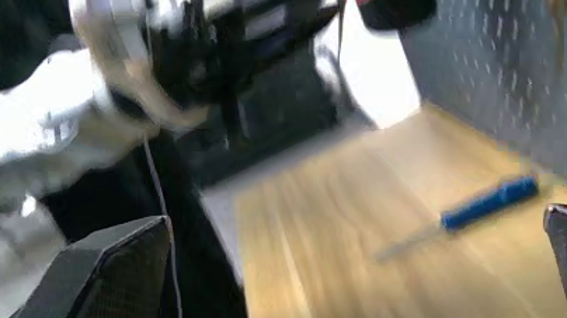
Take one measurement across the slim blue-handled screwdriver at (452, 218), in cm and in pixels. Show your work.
Actual span ≈ 14.9 cm
Edge pixels: (376, 253), (537, 181)
Span in the image = √((537 − 376)² + (253 − 181)²) = 176 px
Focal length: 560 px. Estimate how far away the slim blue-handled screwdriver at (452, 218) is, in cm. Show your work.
Distance from the camera = focal length × actual span / span in the image = 560 × 14.9 / 176 = 47.4 cm
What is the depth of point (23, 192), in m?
0.42
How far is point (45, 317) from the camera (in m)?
0.07
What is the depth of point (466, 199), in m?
0.51
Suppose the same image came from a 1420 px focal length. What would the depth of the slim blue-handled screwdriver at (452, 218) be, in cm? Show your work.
Distance from the camera = focal length × actual span / span in the image = 1420 × 14.9 / 176 = 120.2 cm
